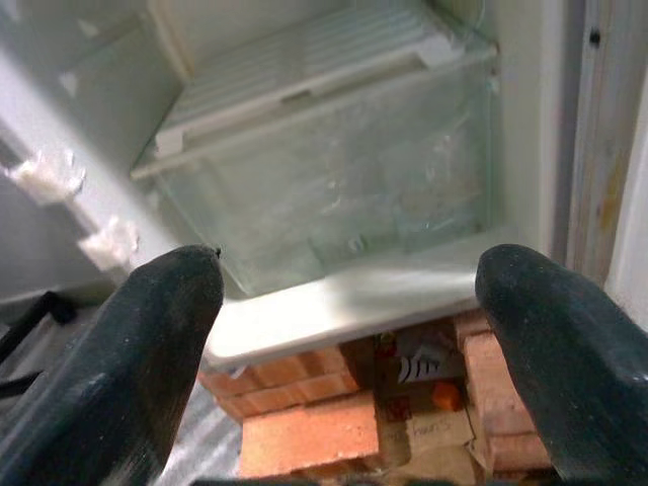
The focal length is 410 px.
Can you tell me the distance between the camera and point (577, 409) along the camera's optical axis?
6.6 centimetres

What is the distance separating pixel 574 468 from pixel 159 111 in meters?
0.56

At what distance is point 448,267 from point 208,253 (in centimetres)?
43.2

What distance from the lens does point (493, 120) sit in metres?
0.41

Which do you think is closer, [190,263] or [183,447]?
[190,263]

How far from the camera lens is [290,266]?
21.04 inches

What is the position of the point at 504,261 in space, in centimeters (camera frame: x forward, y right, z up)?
(8.9, 3.9, -0.4)

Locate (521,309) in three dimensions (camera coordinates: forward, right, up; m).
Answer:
(0.079, 0.038, -0.013)

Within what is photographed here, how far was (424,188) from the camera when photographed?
0.47 meters

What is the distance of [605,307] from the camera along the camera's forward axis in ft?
0.21

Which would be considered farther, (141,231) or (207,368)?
(207,368)

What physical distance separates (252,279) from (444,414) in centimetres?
35.1

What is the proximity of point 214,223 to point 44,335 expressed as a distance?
34.79 inches

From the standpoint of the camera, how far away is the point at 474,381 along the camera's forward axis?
0.45 metres

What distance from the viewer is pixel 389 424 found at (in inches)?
24.47

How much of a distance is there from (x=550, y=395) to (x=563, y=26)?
0.936 ft

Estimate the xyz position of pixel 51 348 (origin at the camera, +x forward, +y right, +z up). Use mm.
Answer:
(1012, -692, -264)

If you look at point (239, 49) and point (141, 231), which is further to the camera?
point (239, 49)

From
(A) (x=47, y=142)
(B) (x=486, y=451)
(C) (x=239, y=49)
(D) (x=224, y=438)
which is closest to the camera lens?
(A) (x=47, y=142)

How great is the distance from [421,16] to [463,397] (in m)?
0.51

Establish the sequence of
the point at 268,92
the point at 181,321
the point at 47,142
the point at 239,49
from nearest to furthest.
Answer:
the point at 181,321, the point at 47,142, the point at 268,92, the point at 239,49

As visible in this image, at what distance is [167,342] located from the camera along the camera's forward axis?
0.07 metres

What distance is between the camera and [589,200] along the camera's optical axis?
31.8cm
